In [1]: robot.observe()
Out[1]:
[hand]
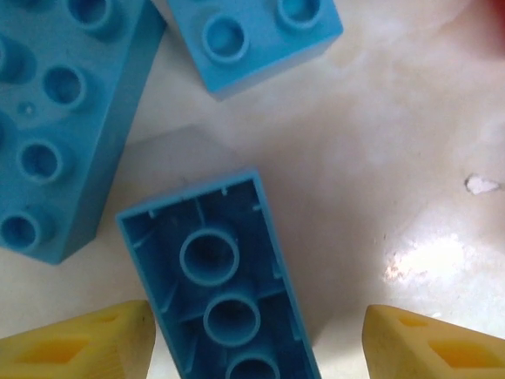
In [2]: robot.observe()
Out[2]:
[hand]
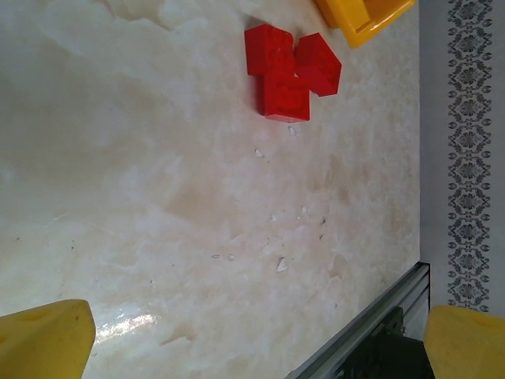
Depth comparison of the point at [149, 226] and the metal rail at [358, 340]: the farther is the metal rail at [358, 340].
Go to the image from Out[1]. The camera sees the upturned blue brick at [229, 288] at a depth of 0.080 metres.
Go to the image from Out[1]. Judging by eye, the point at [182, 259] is 0.074 metres from the camera.
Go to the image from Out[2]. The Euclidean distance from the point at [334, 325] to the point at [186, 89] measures 0.291 metres.
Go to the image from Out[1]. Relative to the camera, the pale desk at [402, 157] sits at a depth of 0.095 metres.
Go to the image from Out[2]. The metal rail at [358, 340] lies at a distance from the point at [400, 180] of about 0.263 metres.
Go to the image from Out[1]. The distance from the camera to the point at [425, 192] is 0.097 metres.
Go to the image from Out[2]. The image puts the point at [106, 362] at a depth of 0.171 metres.
